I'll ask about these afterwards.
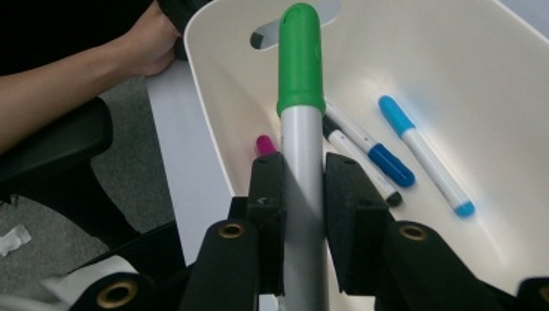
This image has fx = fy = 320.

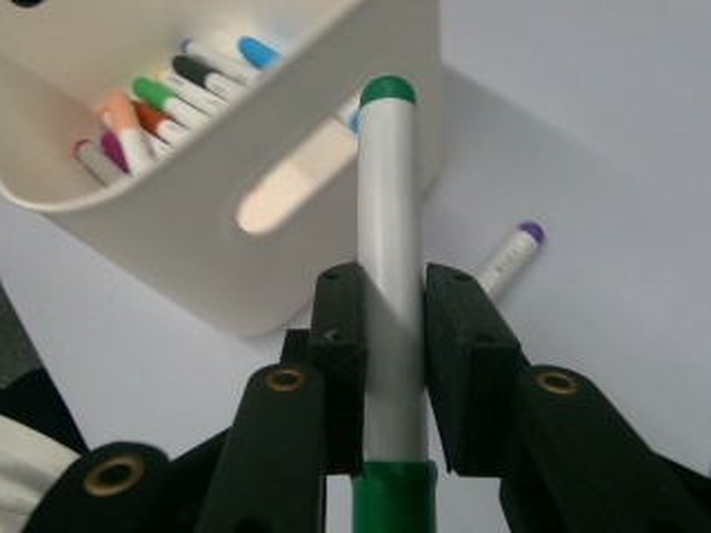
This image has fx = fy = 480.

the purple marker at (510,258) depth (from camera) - 0.245 metres.
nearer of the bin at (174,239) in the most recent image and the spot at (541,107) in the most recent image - The bin at (174,239) in the most recent image.
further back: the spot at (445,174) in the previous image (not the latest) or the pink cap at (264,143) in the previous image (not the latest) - The pink cap at (264,143) in the previous image (not the latest).
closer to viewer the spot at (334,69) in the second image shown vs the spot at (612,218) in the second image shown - The spot at (334,69) in the second image shown.
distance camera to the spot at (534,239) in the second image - 0.249 metres.
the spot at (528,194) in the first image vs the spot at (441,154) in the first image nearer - The spot at (528,194) in the first image.
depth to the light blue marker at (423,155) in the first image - 0.292 metres.
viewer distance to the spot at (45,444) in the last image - 0.354 metres.
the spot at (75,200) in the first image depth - 0.448 metres.
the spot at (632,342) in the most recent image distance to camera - 0.229 metres.
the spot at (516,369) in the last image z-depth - 0.073 metres.
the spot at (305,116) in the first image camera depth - 0.114 metres.
